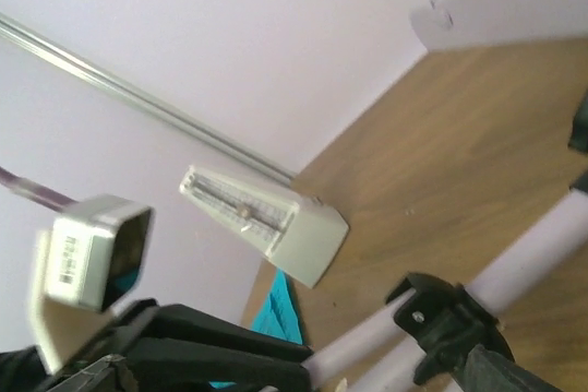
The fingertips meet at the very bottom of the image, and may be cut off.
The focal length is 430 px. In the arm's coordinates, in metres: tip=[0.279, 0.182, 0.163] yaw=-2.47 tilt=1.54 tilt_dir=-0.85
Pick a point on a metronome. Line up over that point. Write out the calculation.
Metronome: at (266, 225)
Going straight down, the gripper lands: below the picture
Offset right in the picture ≈ -0.170 m
Offset up in the picture ≈ 0.387 m
Picture right, in the arm's axes = (cos(yaw), sin(yaw)) = (cos(-2.47), sin(-2.47)) = (-0.783, -0.622)
Picture up, in the arm's axes = (-sin(yaw), cos(yaw)) = (0.622, -0.783)
Move = offset right · picture right + offset up · picture up = -0.170 · (-0.783, -0.622) + 0.387 · (0.622, -0.783) = (0.374, -0.197) m
Target = tip + move = (0.279, 0.182) + (0.374, -0.197) = (0.653, -0.015) m
Length of the move = √(0.374² + (-0.197)²) = 0.423 m
Lined up before moving (within 0.02 m)? 0.423 ≥ 0.02, so no
